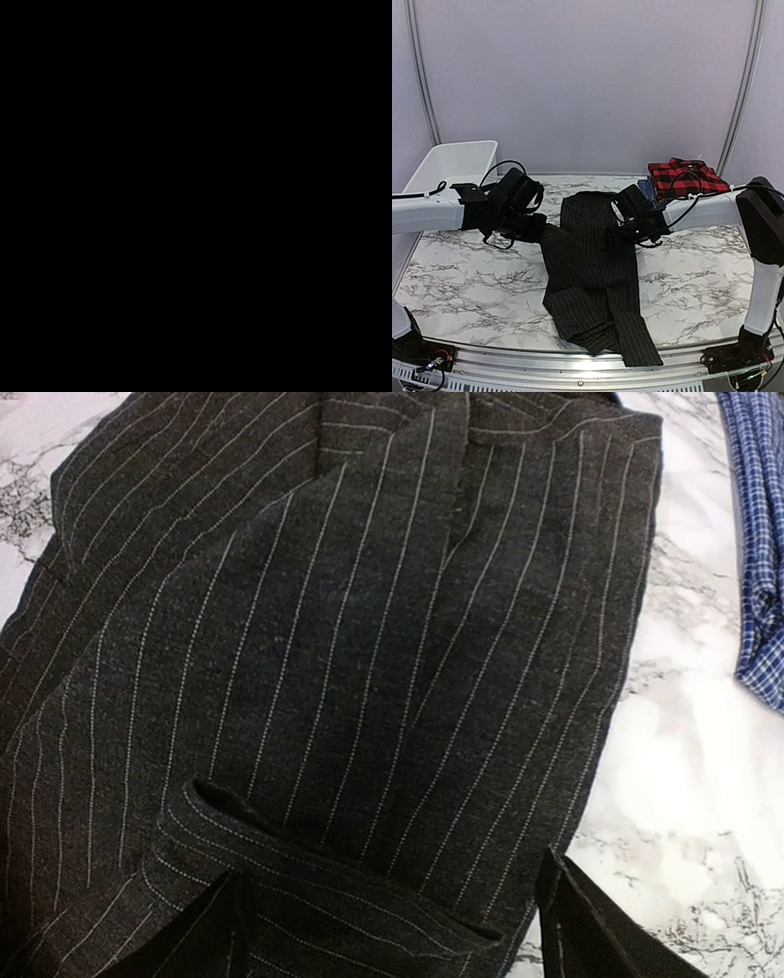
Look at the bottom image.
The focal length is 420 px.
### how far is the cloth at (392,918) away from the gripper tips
1.4 cm

